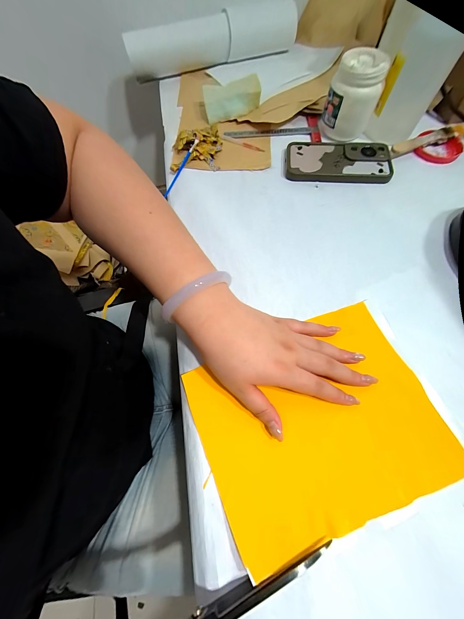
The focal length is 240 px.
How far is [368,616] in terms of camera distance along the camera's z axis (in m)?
0.196

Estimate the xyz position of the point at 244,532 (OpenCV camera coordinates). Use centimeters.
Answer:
(1.2, 20.2, 21.3)

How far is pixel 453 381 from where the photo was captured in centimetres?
25.9

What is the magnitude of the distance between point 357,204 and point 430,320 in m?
0.188

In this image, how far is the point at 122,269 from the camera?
74.5 cm

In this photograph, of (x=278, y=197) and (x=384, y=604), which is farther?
(x=278, y=197)

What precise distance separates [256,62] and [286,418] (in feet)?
2.235

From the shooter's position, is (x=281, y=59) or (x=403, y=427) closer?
(x=403, y=427)

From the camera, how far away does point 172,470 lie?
0.354 meters

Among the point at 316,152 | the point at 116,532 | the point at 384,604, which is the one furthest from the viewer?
the point at 316,152

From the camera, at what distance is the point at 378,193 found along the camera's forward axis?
0.361m

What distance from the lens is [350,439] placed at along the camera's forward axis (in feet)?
0.801

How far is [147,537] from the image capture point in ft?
1.022

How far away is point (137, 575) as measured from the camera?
308 mm

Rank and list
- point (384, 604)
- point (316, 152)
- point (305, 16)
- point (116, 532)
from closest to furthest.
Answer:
point (384, 604), point (116, 532), point (316, 152), point (305, 16)

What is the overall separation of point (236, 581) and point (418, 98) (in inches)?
24.70

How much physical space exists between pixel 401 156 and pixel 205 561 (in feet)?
1.946

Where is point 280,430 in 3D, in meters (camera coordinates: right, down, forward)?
(0.049, 0.122, 0.237)

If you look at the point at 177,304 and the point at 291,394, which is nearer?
the point at 177,304

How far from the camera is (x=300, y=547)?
0.207m

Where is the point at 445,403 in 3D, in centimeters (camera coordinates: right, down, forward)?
(22.6, 9.9, 24.9)

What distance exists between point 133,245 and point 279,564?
0.308 meters

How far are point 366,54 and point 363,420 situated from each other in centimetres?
51.4
